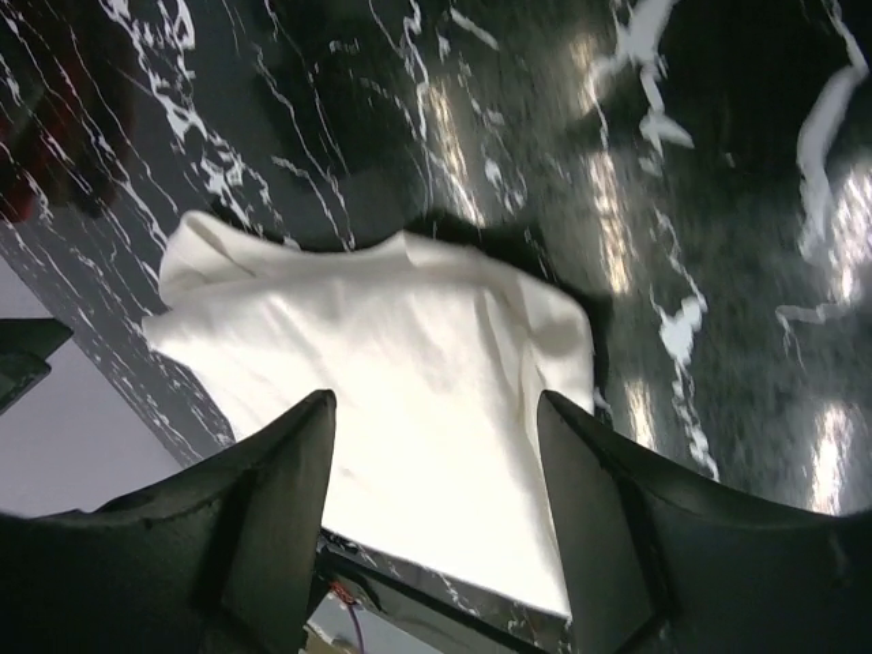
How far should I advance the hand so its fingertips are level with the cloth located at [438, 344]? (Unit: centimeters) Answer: 4.9
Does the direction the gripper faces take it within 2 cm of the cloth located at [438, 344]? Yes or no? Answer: No.
